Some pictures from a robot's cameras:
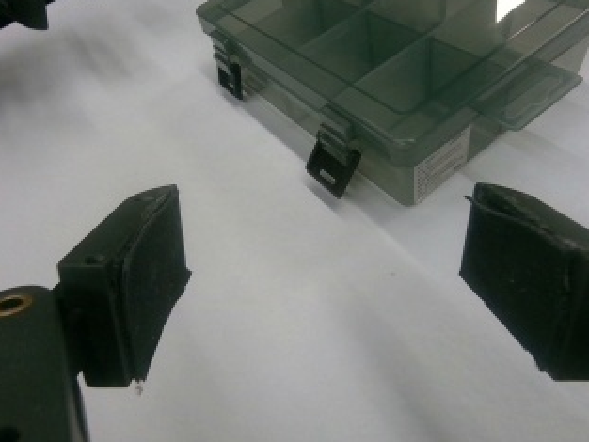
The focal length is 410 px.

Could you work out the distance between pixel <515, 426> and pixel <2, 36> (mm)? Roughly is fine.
About 618 mm.
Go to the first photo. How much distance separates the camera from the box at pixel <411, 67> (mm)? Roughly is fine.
About 191 mm.
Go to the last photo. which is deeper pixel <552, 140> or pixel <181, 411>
Pixel <552, 140>.
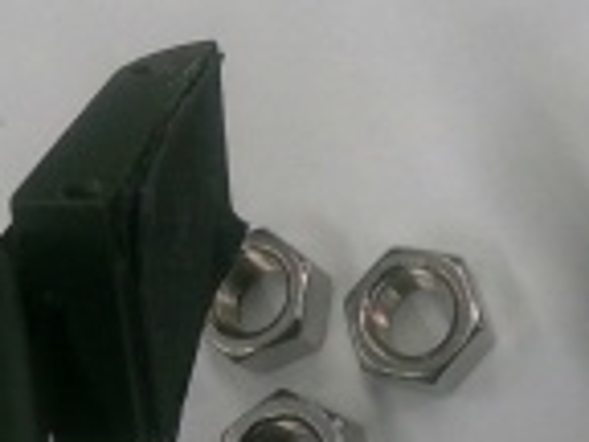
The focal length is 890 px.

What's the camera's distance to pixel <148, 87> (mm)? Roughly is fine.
About 94 mm.
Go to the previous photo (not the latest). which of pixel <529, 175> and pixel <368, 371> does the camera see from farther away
Pixel <529, 175>.
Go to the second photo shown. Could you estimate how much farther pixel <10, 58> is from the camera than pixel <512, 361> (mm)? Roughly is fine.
About 61 mm.
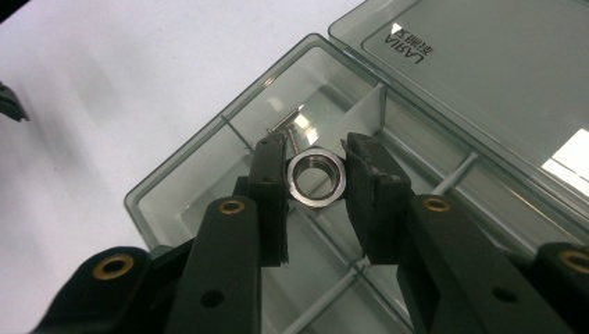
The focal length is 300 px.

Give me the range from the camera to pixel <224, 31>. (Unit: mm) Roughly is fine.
About 230 mm.
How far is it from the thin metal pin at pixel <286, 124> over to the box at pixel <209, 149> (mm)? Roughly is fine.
About 51 mm.
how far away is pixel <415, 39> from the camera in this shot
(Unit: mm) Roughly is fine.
About 166 mm.
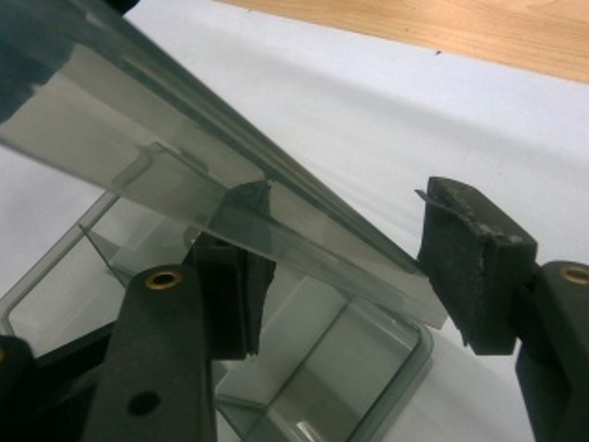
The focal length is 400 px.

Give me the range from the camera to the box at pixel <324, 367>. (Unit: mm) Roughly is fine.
About 175 mm.
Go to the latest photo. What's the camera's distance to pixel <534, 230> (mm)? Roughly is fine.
About 166 mm.
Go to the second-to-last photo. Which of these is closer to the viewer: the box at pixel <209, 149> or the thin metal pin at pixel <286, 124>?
The box.
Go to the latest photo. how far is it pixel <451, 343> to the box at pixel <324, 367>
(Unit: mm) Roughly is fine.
About 55 mm.
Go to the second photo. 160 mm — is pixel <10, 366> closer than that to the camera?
Yep.
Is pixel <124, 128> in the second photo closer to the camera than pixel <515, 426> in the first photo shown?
Yep.
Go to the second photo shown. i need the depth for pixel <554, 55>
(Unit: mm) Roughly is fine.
About 155 mm.
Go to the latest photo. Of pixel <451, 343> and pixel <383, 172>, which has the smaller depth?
Pixel <451, 343>.
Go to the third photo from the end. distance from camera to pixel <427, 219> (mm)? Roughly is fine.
About 153 mm.
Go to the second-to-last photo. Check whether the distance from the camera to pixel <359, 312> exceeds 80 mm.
Yep.
